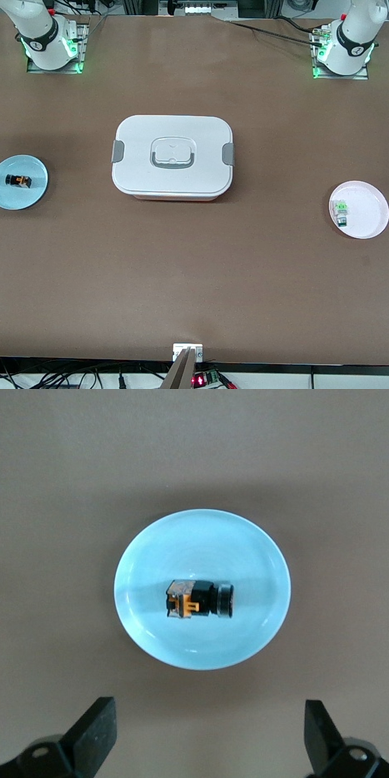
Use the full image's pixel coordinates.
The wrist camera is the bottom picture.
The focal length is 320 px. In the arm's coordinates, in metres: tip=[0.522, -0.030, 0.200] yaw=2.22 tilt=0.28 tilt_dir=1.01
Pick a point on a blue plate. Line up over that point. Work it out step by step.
Blue plate: at (249, 556)
Where the gripper would land: (204, 583)
Offset right in the picture ≈ 0.051 m
Offset up in the picture ≈ 0.022 m
Picture right, in the arm's axes = (cos(yaw), sin(yaw)) = (cos(2.22), sin(2.22)) = (-0.605, 0.797)
Picture up, in the arm's axes = (-sin(yaw), cos(yaw)) = (-0.797, -0.605)
Move = offset right × picture right + offset up × picture up = 0.051 × (-0.605, 0.797) + 0.022 × (-0.797, -0.605) = (-0.048, 0.027) m
Goal = tip + move = (0.522, -0.030) + (-0.048, 0.027) = (0.474, -0.003) m
Length of the move = √((-0.048)² + 0.027²) = 0.055 m
Already lined up (within 0.02 m)? 0.055 ≥ 0.02, so no
